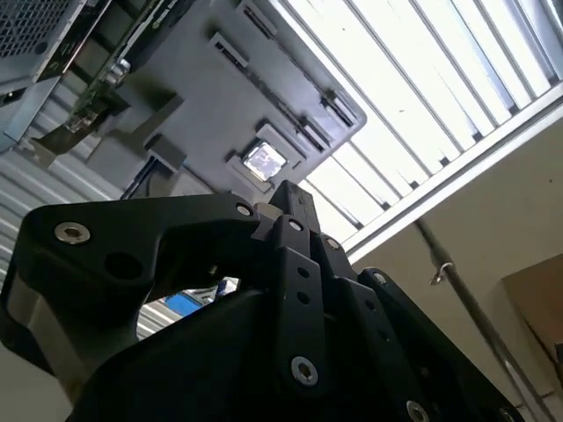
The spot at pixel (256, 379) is 30.2 cm above the work surface.
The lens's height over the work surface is 34.1 cm.
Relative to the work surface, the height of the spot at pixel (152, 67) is 0.0 cm.
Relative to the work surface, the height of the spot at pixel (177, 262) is 26.6 cm.
